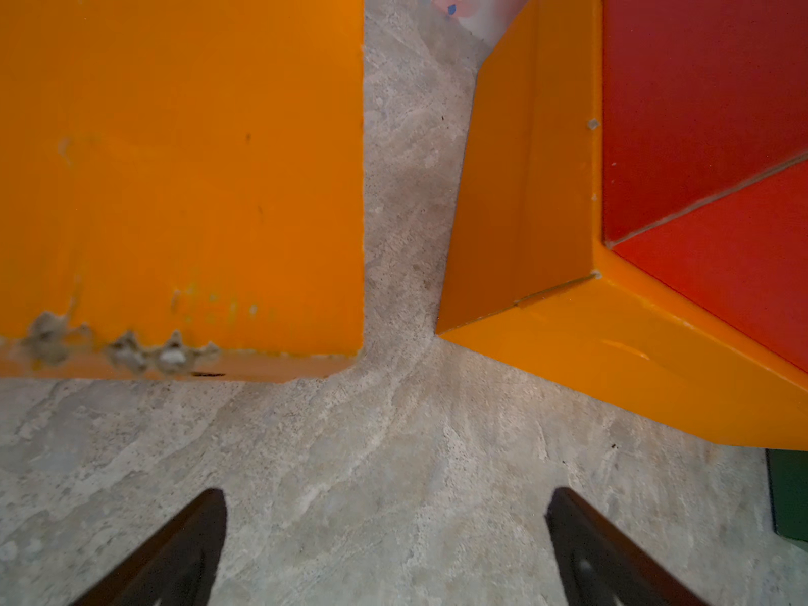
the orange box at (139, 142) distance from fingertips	102mm.
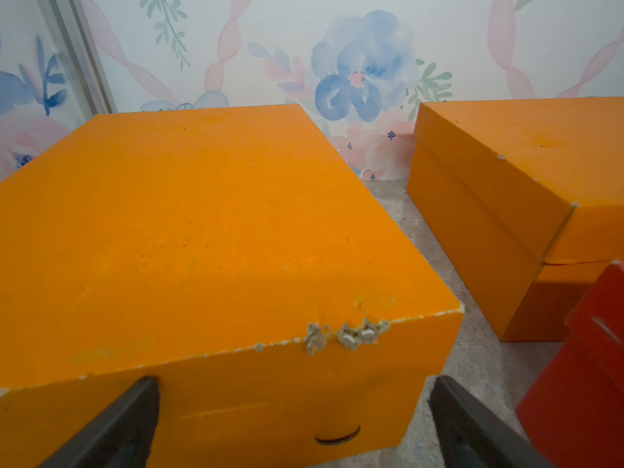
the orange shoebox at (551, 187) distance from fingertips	188mm.
